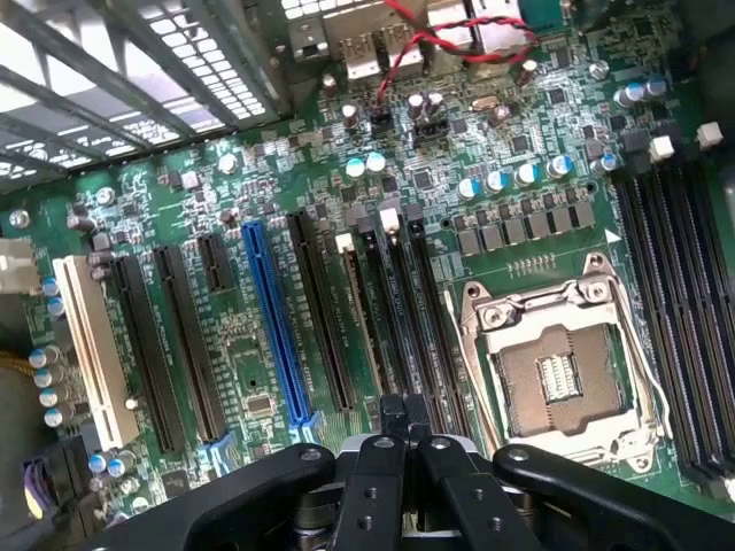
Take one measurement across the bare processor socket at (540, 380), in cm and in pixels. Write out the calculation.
True size ≈ 7.7 cm
Edge pixels: (476, 396), (645, 356)
Size in the image = √((645 − 476)² + (396 − 356)²) = 174 px
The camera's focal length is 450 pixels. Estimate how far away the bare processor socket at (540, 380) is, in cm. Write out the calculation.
Distance = focal length × true size / size in the image = 450 × 7.7 / 174 = 19.9 cm
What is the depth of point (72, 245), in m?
0.206
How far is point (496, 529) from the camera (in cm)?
7.5
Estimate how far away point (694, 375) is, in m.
0.198
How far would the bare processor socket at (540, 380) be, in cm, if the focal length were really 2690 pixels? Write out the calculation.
Distance = focal length × true size / size in the image = 2690 × 7.7 / 174 = 119.0 cm
